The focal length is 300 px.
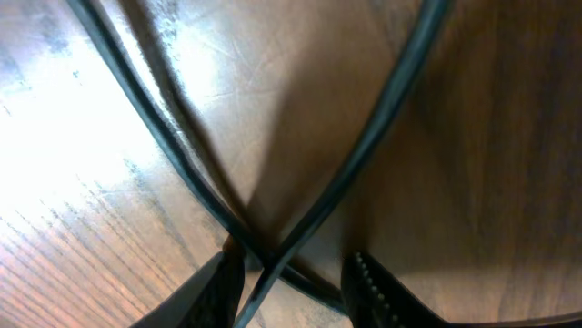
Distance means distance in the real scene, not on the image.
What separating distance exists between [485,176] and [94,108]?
0.316ft

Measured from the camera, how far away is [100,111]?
69 millimetres

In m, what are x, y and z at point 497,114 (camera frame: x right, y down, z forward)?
(0.045, -0.011, 0.064)

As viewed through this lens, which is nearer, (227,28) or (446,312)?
(227,28)

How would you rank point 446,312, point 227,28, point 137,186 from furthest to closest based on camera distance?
1. point 446,312
2. point 137,186
3. point 227,28

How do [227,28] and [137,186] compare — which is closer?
[227,28]

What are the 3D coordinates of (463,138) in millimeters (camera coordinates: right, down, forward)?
(39, -6, 68)

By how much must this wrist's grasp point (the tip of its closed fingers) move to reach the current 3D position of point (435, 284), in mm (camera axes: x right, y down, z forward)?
(48, 6, 3)

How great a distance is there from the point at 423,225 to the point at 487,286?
3.9cm

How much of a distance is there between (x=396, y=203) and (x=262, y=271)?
0.048 m

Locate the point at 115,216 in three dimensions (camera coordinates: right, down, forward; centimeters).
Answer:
(-5.3, 1.5, 8.8)

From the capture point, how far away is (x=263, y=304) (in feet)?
0.357

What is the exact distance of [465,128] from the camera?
0.067m

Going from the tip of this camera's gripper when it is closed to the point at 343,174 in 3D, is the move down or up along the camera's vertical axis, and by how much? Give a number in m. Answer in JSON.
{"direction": "up", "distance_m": 0.031}

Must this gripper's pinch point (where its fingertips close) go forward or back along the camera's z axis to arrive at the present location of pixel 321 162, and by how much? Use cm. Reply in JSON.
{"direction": "back", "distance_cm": 2.2}

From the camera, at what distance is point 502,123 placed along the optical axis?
0.215 feet

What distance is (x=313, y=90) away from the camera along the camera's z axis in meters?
0.064

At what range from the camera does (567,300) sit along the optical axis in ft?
0.324

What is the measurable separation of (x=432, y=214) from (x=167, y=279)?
0.090 metres

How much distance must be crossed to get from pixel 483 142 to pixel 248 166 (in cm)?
5.6

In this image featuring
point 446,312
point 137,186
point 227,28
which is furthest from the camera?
point 446,312

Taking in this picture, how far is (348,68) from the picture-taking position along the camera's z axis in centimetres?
6.1

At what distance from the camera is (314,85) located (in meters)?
0.063

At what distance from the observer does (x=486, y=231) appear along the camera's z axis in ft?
0.275

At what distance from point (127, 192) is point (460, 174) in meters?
0.089

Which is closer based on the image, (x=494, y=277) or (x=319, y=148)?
(x=319, y=148)

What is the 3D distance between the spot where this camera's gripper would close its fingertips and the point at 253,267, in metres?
0.012
